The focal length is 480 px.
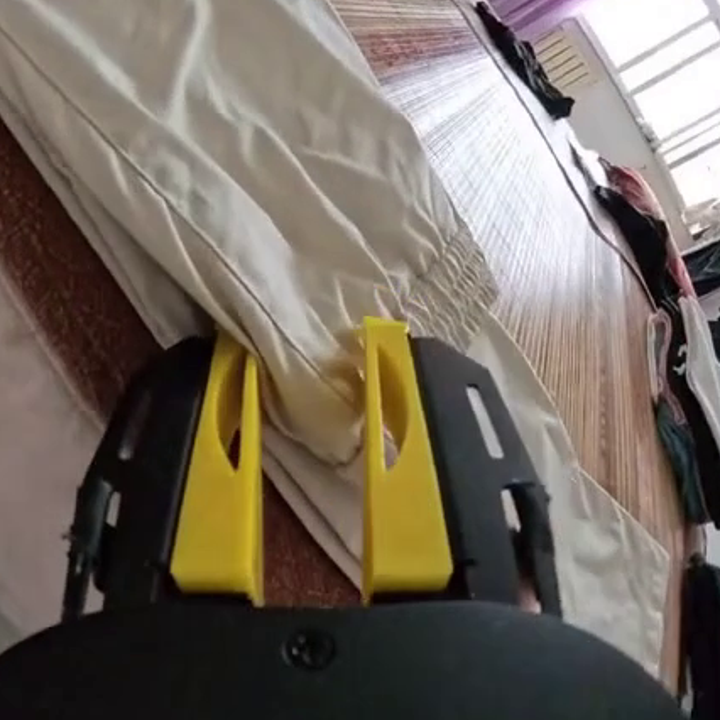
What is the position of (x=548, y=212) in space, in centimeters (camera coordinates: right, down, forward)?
(59.7, -43.8, 138.0)

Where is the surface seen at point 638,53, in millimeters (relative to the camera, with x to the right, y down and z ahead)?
(4268, -4248, 5433)

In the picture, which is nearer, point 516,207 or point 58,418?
point 58,418

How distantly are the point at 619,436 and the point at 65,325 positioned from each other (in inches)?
51.04

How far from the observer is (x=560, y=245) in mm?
1340

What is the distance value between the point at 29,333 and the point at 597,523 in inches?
37.33

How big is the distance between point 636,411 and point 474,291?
1.069 m

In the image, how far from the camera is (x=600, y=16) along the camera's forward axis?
17.530 feet

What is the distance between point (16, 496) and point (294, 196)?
0.337 metres

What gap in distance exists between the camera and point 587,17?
546.3cm

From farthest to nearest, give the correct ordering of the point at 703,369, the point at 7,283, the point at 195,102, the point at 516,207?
the point at 703,369 → the point at 516,207 → the point at 195,102 → the point at 7,283

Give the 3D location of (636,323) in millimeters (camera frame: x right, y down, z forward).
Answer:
(1168, -113, 1847)

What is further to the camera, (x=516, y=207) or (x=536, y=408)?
(x=516, y=207)

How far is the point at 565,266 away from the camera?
51.44 inches

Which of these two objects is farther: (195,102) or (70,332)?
(195,102)

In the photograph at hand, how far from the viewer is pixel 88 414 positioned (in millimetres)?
289

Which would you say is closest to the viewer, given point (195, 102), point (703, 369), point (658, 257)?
point (195, 102)

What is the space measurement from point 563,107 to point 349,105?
255.4 cm

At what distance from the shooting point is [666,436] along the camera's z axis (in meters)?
1.570

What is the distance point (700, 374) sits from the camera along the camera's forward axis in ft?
5.417

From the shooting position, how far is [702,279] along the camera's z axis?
14.957 ft

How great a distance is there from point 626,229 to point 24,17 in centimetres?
278.7

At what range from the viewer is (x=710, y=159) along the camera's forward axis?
571.0cm
